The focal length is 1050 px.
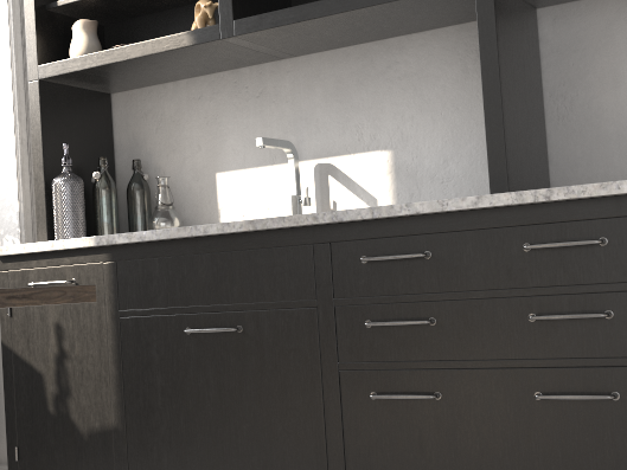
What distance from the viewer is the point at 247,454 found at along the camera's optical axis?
2929mm

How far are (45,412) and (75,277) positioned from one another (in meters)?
0.45

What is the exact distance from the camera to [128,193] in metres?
3.72

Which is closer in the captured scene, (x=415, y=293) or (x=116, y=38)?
(x=415, y=293)

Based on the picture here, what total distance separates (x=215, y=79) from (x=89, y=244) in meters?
0.87

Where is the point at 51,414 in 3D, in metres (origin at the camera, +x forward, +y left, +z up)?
(3.26, 0.83, -0.57)

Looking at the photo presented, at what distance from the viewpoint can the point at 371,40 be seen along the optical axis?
3416 millimetres

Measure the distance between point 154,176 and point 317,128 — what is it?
683mm

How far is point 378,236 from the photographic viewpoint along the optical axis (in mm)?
2753

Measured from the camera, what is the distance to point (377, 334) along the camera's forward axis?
2.75 m

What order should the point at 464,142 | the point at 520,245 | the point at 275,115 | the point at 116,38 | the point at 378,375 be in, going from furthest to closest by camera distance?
the point at 116,38, the point at 275,115, the point at 464,142, the point at 378,375, the point at 520,245

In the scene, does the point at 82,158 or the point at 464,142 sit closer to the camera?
the point at 464,142

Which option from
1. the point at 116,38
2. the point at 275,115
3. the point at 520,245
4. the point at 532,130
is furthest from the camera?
the point at 116,38

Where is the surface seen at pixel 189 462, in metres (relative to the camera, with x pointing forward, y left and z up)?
(3.02, 0.36, -0.66)

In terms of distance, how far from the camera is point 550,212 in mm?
2551

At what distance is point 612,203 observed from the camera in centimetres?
249

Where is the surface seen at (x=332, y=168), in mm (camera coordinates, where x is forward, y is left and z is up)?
(3499, -60, 219)

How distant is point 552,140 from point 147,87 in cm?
150

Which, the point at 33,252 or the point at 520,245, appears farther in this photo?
the point at 33,252

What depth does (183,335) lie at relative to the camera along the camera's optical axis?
3032 mm

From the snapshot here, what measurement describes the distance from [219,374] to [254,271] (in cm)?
32

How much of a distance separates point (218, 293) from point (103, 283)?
420 mm

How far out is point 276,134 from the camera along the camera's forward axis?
3596 millimetres
